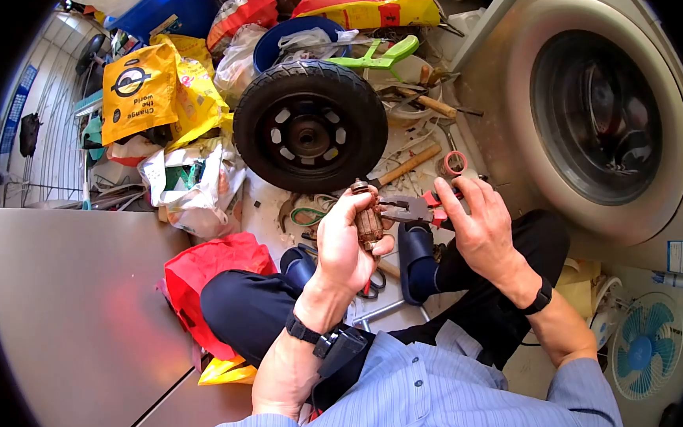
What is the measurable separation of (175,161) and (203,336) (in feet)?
1.756

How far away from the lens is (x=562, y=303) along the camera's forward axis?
0.756ft

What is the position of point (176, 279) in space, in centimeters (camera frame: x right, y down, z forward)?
(-37.0, 14.0, 43.2)

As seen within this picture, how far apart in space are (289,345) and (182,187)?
0.622 metres

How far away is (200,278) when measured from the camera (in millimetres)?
435

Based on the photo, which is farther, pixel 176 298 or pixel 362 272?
pixel 176 298

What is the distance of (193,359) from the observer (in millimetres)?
491

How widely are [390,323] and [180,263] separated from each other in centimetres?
66.0

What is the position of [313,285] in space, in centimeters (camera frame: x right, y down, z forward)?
(-3.2, 8.2, 26.6)

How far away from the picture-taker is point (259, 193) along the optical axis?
30.37 inches

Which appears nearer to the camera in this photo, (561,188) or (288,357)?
(288,357)

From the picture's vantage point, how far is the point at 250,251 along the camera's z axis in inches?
27.16

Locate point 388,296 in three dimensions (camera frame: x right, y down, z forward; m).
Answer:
(0.154, 0.271, 0.750)

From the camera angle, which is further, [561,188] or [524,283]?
[561,188]

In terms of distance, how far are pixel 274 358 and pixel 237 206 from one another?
1.759ft

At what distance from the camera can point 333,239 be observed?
10.08 inches

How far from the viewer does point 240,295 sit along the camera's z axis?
1.004 ft

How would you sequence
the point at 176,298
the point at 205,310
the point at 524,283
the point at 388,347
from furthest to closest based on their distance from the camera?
the point at 176,298, the point at 388,347, the point at 205,310, the point at 524,283

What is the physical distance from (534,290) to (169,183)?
39.54 inches

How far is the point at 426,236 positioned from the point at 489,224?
42.6cm

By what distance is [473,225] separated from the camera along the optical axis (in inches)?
10.65

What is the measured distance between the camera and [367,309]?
753 mm

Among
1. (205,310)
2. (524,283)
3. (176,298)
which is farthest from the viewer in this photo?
(176,298)
